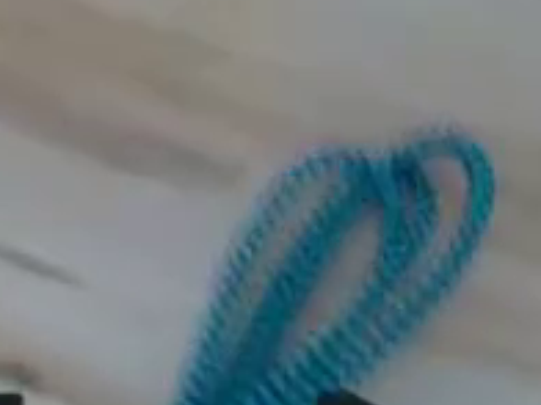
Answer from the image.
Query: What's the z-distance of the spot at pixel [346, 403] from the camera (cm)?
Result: 10.3 centimeters
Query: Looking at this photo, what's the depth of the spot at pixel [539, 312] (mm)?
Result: 157 millimeters
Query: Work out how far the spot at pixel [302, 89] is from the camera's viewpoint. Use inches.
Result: 6.7 inches
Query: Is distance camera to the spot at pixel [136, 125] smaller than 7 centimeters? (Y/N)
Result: N
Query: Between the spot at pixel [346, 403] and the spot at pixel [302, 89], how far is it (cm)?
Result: 7.9 centimeters
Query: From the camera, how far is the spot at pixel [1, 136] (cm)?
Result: 17.1 centimeters
